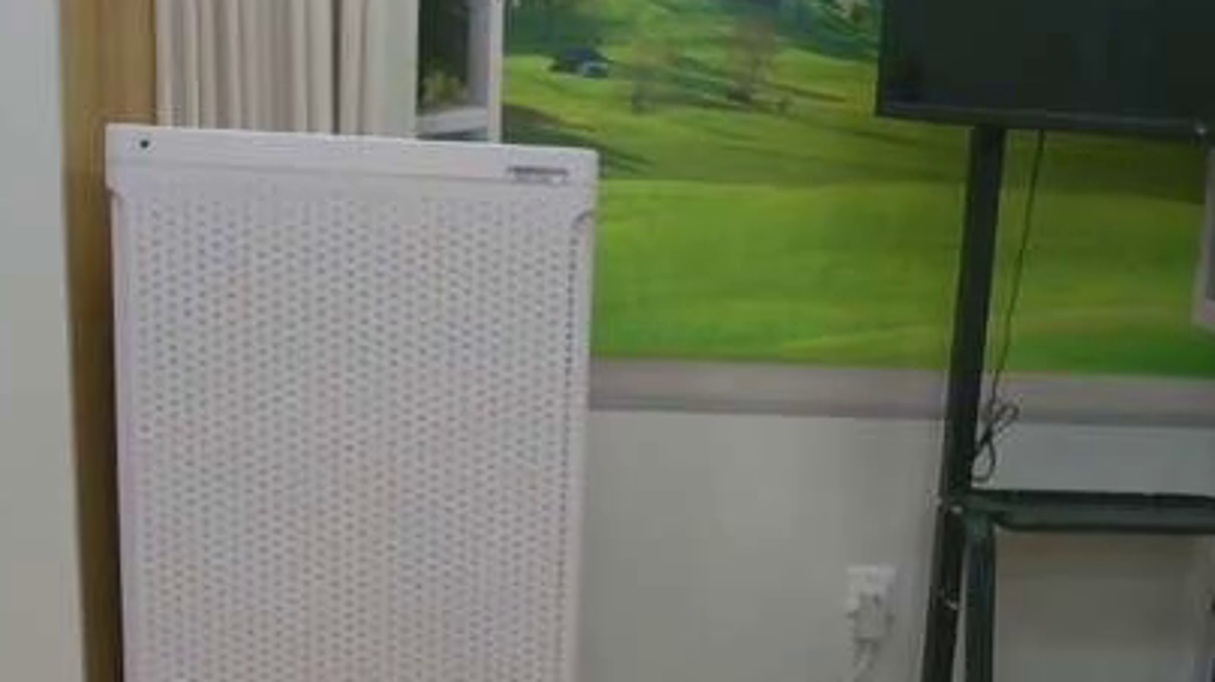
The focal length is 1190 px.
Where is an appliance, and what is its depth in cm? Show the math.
Position in the image: (344, 482)
Edge pixels: (122, 482), (581, 498)
Size in the image = sqrt((581 - 122)^2 + (498 - 482)^2) = 459 px
Actual size: about 53.7 cm
Depth = focal length * actual size / size in the image = 1190 * 53.7 / 459 = 139.2 cm
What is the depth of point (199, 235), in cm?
133.1
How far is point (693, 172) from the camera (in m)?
1.869
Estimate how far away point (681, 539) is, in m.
1.978
